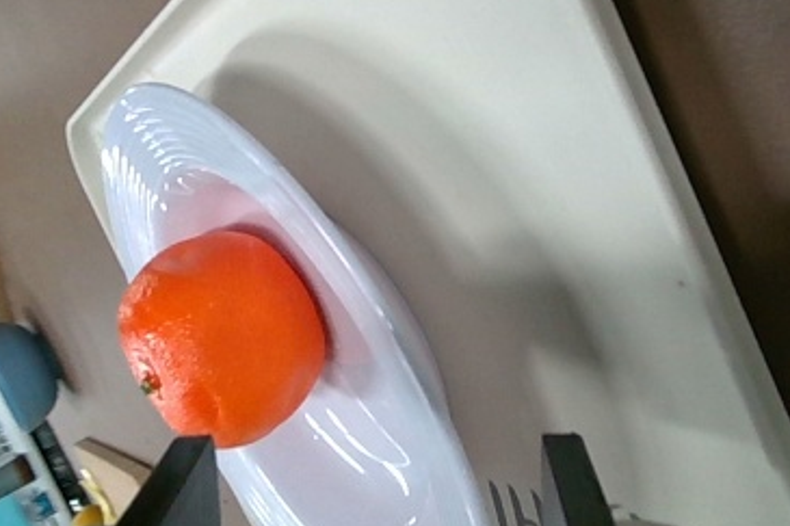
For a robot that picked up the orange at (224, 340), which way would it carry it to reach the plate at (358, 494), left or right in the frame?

right

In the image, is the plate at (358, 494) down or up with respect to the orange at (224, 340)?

down

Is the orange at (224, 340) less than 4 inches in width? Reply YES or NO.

YES

